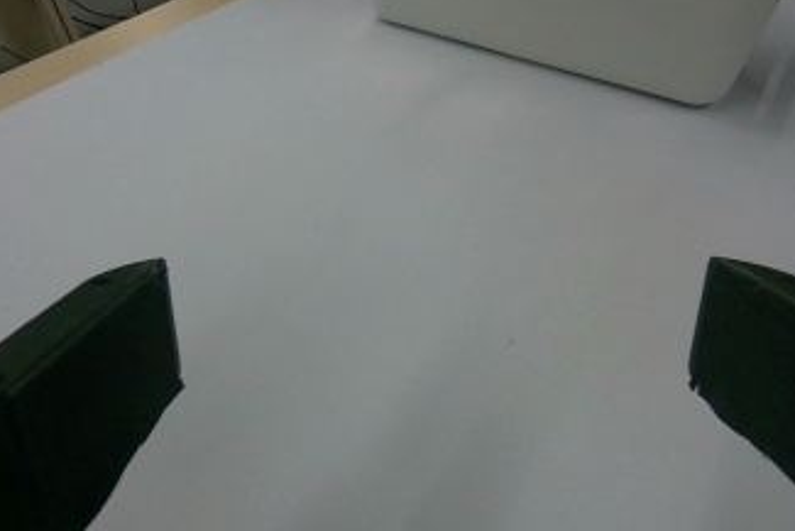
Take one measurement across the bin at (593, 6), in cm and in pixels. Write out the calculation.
Physical size ≈ 23.9 cm
Edges: (402, 25), (764, 25)
Size in the image = 764 - 402 = 362 px
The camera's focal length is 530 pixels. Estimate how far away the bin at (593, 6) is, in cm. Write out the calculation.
Distance from the camera = focal length × physical size / size in the image = 530 × 23.9 / 362 = 35.0 cm
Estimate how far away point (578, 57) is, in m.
0.355
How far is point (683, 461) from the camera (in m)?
0.188
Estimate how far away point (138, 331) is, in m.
0.075
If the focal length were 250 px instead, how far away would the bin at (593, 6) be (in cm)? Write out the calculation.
Distance from the camera = focal length × physical size / size in the image = 250 × 23.9 / 362 = 16.5 cm
